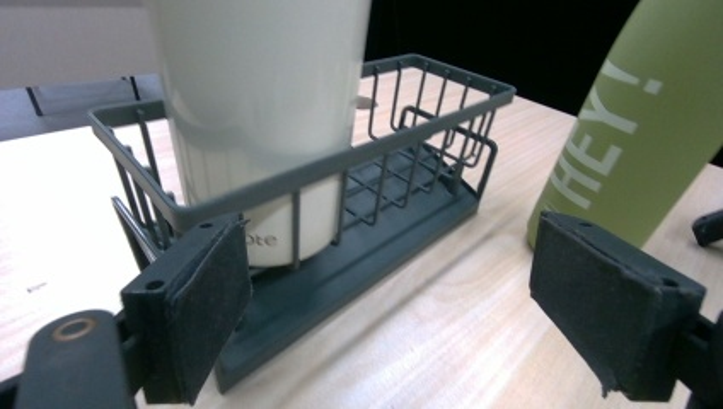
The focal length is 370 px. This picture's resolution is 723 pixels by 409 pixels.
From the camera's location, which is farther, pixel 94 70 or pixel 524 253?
pixel 94 70

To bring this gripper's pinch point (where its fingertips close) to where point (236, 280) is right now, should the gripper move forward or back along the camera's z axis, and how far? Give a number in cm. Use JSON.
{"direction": "back", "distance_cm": 2.9}

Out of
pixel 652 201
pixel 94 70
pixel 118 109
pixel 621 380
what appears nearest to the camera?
pixel 621 380

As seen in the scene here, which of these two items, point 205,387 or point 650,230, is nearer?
point 205,387

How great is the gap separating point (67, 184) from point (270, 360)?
0.23 m

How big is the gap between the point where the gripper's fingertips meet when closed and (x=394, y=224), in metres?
0.14

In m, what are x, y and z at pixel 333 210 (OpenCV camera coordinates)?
(-0.013, 0.003, 0.175)

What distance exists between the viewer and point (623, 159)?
0.20 metres

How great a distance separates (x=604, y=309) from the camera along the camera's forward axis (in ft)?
0.23

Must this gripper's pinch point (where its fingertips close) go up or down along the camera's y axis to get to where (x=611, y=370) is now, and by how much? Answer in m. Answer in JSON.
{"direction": "down", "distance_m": 0.023}

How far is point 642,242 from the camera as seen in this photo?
9.17 inches

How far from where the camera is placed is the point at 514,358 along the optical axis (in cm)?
19.9

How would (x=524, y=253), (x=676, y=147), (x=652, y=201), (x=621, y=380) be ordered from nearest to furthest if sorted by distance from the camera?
(x=621, y=380)
(x=676, y=147)
(x=652, y=201)
(x=524, y=253)

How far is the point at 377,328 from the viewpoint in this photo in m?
0.21

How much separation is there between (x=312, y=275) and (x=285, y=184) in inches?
3.41

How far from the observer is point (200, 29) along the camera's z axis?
0.363 feet

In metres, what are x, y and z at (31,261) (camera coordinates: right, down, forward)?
(-0.196, 0.034, 0.218)

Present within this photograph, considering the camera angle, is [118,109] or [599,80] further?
[599,80]

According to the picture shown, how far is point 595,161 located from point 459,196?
10.2cm

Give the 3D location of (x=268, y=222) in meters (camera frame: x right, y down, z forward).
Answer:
(-0.038, 0.007, 0.152)

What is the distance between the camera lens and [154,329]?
6.0 centimetres

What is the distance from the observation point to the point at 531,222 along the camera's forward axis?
277 millimetres

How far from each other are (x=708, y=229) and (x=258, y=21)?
36.5cm

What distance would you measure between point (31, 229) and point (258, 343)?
0.19 meters

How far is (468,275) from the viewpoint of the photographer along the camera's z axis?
247mm

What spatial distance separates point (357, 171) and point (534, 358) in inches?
6.20

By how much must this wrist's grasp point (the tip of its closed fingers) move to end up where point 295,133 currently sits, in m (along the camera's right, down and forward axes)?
(-0.034, -0.033, 0.022)
